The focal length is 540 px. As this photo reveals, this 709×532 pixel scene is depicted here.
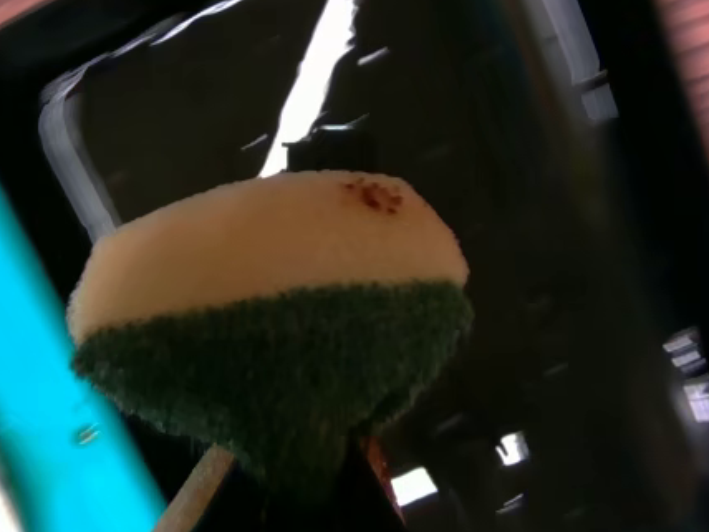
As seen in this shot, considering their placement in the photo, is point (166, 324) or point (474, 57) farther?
point (474, 57)

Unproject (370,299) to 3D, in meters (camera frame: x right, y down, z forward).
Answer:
(0.002, 0.004, 0.068)

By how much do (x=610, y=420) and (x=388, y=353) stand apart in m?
0.167

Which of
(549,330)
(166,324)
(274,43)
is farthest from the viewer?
(549,330)

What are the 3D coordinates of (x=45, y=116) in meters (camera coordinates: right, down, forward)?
(-0.105, -0.051, 0.171)

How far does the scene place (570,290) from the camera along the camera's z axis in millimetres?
197

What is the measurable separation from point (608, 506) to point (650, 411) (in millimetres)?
40

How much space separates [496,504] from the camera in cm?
21.1

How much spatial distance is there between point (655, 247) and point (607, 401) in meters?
0.058

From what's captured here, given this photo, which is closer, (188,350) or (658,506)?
(188,350)

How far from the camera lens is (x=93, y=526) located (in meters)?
0.206

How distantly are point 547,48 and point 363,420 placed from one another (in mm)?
151

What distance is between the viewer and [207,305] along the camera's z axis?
64 millimetres

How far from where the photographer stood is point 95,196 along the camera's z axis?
0.590 feet

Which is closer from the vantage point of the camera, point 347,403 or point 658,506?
point 347,403

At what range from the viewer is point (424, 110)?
0.182m

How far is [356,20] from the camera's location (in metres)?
0.175

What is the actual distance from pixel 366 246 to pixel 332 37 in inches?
5.05

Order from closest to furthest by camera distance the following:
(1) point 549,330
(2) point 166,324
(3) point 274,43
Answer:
(2) point 166,324
(3) point 274,43
(1) point 549,330

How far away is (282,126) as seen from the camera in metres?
0.180

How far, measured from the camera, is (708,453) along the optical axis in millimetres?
210

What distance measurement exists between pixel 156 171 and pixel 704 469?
22.6 centimetres

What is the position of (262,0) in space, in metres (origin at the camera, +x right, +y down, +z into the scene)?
(-0.030, -0.087, 0.171)
